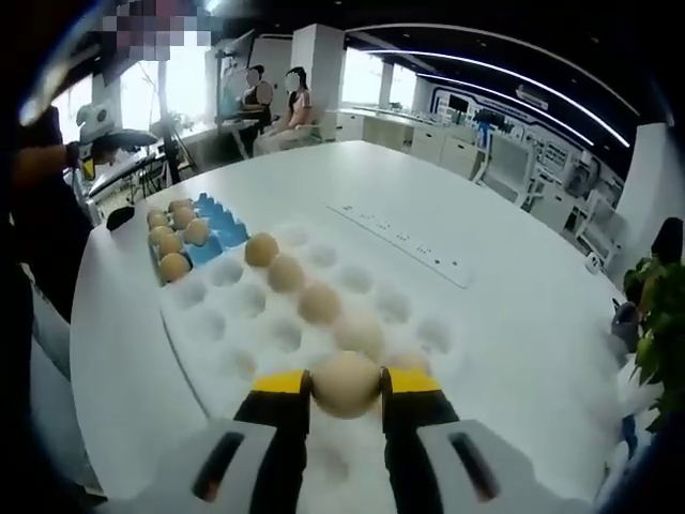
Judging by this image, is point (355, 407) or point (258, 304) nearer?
point (355, 407)

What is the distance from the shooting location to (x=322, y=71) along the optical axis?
9.861ft

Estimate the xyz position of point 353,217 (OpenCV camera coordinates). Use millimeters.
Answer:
(16, -81, 401)

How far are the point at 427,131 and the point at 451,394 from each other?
2.638 meters

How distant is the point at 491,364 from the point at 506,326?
0.073 m

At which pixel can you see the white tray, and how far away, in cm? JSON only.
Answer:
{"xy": [209, 327], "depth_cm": 18.1}

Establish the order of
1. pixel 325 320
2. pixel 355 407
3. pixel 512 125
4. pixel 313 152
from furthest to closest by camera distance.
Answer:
pixel 512 125 > pixel 313 152 > pixel 325 320 > pixel 355 407

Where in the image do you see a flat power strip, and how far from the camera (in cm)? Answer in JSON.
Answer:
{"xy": [401, 244], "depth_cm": 35.3}

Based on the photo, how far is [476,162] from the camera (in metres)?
1.886

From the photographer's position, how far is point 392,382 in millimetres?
89

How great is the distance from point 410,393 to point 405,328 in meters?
0.130

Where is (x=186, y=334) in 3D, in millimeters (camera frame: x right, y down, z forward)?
(-152, 69, 171)

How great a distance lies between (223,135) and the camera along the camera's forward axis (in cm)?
162.4

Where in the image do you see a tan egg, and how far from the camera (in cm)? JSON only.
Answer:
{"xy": [346, 383], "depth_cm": 9.7}

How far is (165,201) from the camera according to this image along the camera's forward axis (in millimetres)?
427

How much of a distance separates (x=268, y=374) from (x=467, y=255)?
350 millimetres

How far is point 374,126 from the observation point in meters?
2.777

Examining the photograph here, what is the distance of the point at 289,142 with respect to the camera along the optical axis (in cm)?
185.2

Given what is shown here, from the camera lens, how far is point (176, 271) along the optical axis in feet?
0.699

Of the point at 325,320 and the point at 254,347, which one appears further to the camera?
the point at 325,320

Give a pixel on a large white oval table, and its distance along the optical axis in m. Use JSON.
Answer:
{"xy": [514, 321], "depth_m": 0.247}

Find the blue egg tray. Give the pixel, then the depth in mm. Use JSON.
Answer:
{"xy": [225, 222], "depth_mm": 319}
